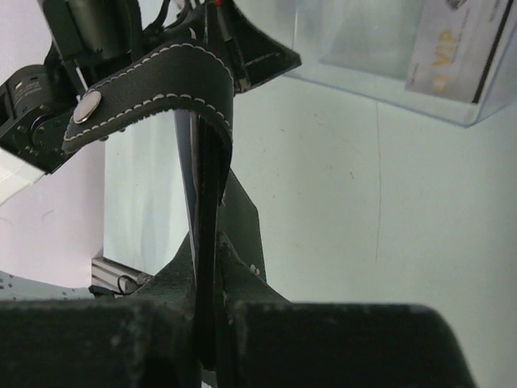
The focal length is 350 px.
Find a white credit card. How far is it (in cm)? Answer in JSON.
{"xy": [462, 23], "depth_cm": 28.7}
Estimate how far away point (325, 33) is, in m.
0.39
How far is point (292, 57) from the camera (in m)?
0.36
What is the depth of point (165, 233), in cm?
64.5
